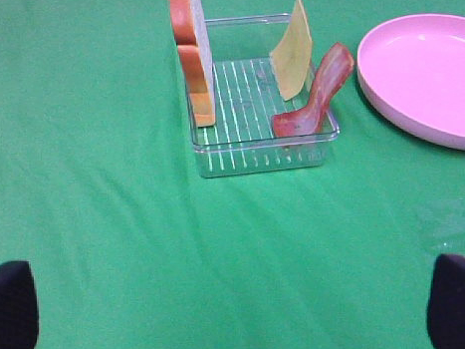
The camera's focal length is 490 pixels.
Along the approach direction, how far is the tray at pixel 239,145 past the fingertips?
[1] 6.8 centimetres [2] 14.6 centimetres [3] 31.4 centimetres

[3]

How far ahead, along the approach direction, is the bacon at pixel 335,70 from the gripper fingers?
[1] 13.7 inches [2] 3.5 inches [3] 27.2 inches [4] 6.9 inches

[1]

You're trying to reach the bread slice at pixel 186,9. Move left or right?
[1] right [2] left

[2]

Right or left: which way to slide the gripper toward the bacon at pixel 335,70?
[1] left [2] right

[2]

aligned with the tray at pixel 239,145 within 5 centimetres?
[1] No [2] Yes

[1]

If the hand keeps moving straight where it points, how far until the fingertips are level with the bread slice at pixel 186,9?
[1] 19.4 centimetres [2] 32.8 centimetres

[2]

